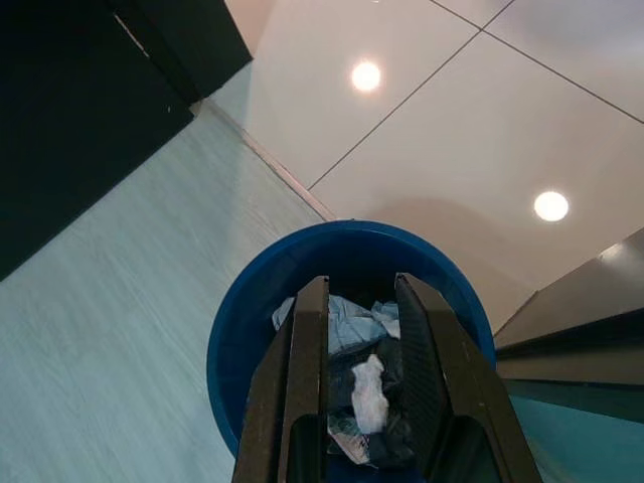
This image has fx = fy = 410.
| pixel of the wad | <367, 391> |
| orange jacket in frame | No. |
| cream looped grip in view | No. |
